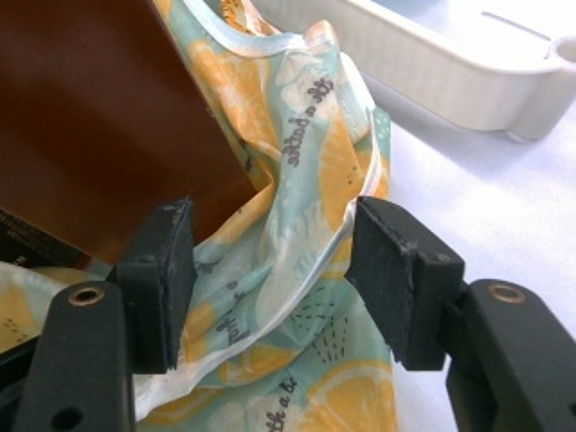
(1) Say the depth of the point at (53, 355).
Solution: 5.1cm
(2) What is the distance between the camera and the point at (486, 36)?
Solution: 19.8cm
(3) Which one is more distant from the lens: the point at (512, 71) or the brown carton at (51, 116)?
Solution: the point at (512, 71)
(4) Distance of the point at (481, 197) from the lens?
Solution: 16.0cm
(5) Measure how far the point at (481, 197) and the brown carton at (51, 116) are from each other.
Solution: 15.0cm
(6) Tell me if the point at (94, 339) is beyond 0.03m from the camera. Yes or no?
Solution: yes
